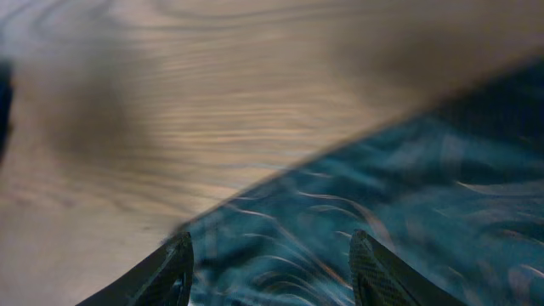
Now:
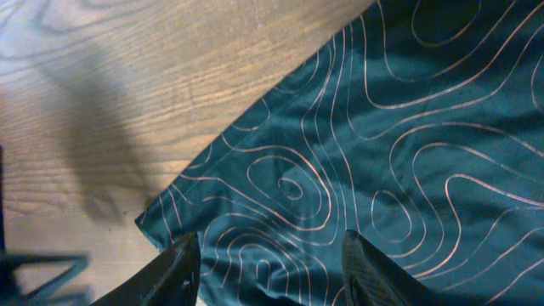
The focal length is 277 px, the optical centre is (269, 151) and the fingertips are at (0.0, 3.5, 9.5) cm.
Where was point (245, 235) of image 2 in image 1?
[282, 282]
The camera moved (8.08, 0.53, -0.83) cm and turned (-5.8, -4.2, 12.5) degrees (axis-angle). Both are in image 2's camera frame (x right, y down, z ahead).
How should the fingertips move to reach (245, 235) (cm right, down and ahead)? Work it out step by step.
Match in image 1: (282, 282)
Lens distortion: small
With the camera's turn undone = (282, 282) rotated by (5.8, 4.2, -12.5) degrees = (326, 243)
Shift in x = 326 - 245 = 81 px
Pixels from centre = 326 - 269 = 57 px
Depth = (focal length × move right - pixels from centre × move ahead) / shift = (277 × 8.08 - 57 × (-0.83)) / 81 = (2238.16 - (-47.31)) / 81 = 2285.47 / 81 = 28.2 cm
Right of the camera = (x - centre x) × depth / focal length = (245 - 269) × 28.2 / 277 = -2.4 cm
Down from the camera = (y - centre y) × depth / focal length = (235 - 151) × 28.2 / 277 = 8.6 cm
Offset = (right, down, depth) - fingertips = (-2.4, 8.6, 28.2) - (0.0, 3.5, 9.5) = (-2.4, 5.1, 18.7) cm
Would the fingertips close on that exact spot? no
